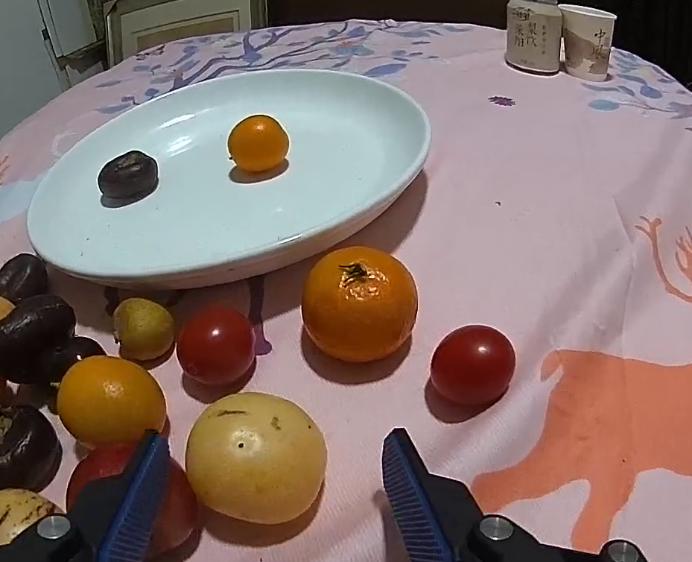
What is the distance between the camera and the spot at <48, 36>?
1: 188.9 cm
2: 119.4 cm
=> 2
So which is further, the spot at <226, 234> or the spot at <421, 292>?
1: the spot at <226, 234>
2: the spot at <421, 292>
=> 1
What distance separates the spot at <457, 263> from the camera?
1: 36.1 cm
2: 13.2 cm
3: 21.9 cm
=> 3
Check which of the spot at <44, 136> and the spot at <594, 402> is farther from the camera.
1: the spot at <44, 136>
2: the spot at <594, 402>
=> 1
